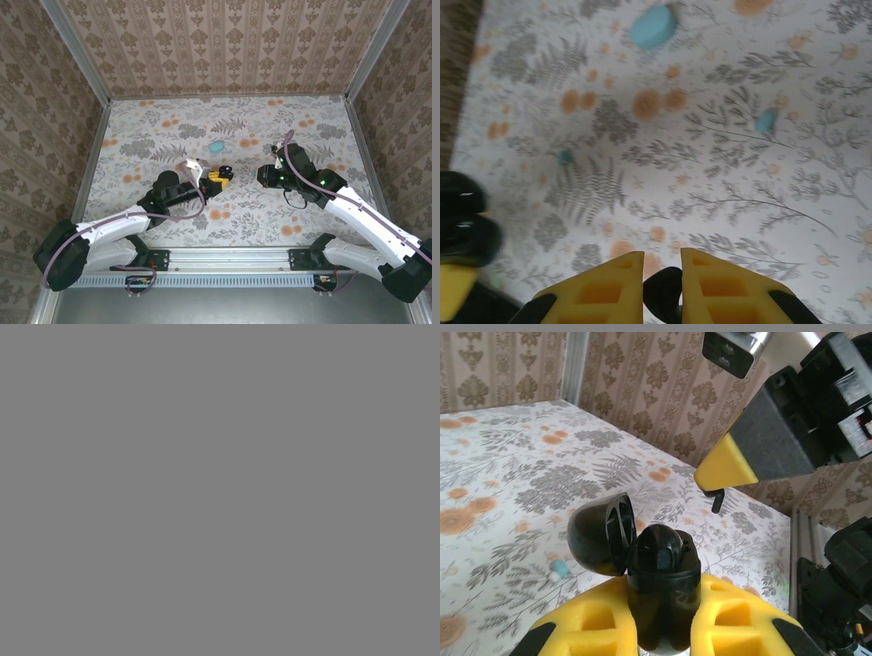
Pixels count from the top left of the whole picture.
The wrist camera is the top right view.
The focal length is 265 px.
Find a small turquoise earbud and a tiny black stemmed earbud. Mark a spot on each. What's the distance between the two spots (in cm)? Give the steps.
Small turquoise earbud: pixel (765, 121), depth ≈ 25.3 cm
Tiny black stemmed earbud: pixel (663, 292), depth ≈ 9.2 cm
Gap across the image ≈ 13.2 cm
Depth gap = 25.3 - 9.2 = 16.1 cm
Straight-line distance = √(gap across the image² + depth gap²) = √(13.2² + 16.1²) = 20.8 cm
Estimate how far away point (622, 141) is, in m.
0.353
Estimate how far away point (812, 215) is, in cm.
23.4
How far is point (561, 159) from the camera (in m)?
0.406
